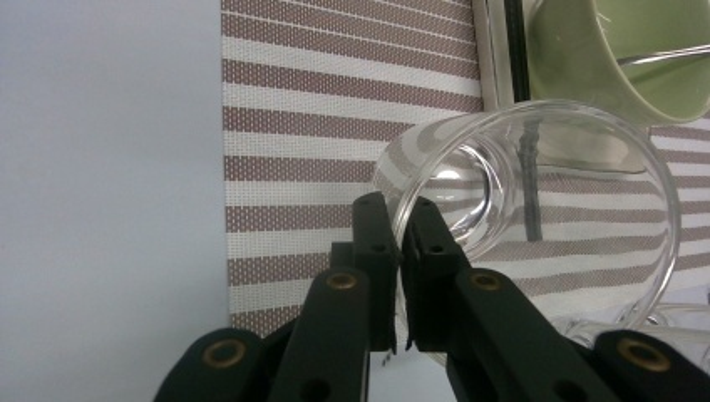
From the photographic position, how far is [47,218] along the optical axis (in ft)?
0.429

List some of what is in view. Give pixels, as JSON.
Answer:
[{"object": "glass", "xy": [543, 226]}]

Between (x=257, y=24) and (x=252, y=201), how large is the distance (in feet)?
0.282

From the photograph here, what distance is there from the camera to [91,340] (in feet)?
0.430

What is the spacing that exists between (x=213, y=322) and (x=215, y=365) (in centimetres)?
10.3

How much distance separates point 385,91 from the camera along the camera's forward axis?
19.8cm

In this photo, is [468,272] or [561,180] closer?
[468,272]

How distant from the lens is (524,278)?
0.670ft

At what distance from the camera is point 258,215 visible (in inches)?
6.35

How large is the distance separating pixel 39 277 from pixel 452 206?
0.589 feet

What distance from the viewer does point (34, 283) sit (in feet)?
0.415

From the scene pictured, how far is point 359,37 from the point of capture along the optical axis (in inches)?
7.71

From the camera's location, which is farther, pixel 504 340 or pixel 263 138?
pixel 263 138

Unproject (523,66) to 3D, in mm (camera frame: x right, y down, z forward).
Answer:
(100, -80, 214)

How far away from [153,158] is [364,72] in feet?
0.366

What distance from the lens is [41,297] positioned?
127 millimetres

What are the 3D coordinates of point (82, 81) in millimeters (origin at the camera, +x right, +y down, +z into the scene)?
(-107, -47, 141)

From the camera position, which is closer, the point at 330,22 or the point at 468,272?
the point at 468,272
